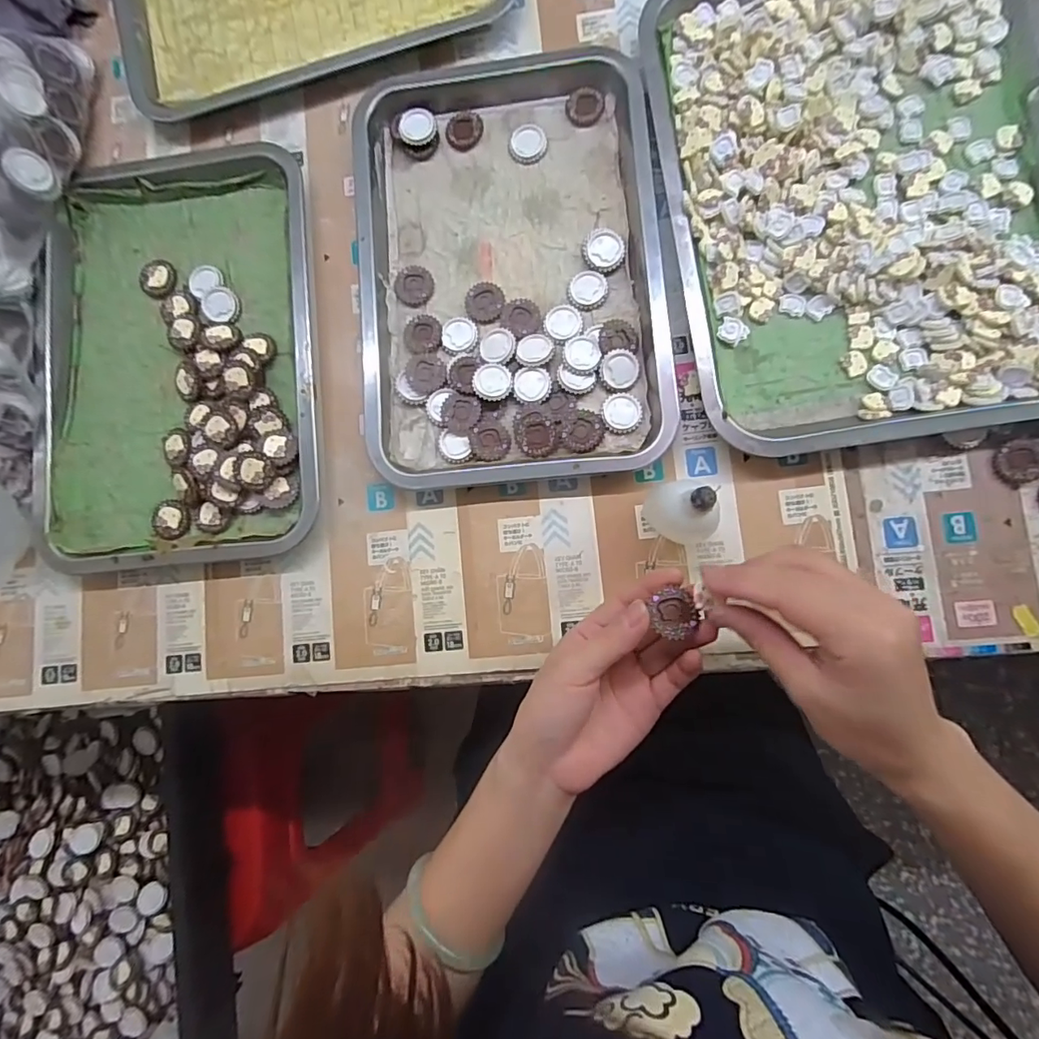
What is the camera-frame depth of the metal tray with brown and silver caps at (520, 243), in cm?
37.0
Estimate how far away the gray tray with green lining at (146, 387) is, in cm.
38.5
